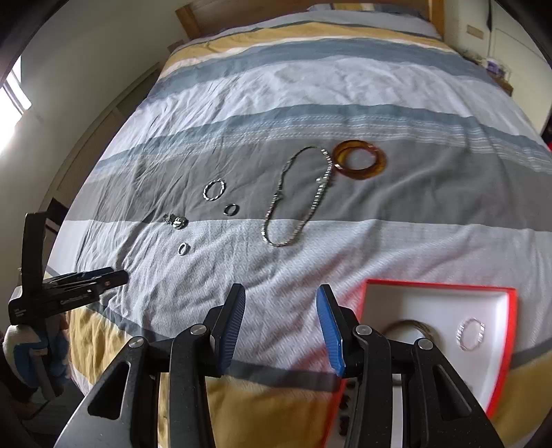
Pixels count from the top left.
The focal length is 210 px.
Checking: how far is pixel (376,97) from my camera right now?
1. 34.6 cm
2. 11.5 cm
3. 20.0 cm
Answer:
1
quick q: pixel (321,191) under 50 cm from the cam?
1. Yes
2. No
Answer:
1
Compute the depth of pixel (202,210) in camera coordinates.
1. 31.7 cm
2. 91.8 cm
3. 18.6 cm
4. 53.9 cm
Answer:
1
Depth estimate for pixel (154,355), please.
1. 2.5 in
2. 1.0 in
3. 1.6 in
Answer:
1
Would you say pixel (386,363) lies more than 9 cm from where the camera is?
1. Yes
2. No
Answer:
2
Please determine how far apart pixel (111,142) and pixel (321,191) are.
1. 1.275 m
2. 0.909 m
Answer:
2
